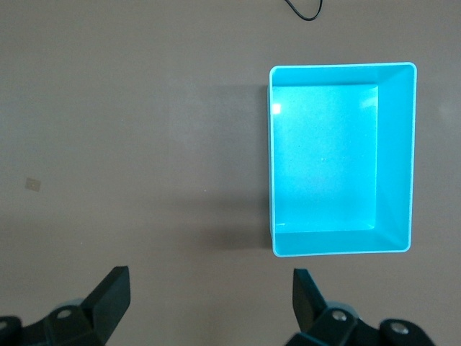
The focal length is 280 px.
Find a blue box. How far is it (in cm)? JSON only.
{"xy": [341, 119], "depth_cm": 55.4}
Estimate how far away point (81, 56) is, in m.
0.54
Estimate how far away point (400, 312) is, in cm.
59.7
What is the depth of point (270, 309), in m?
0.59
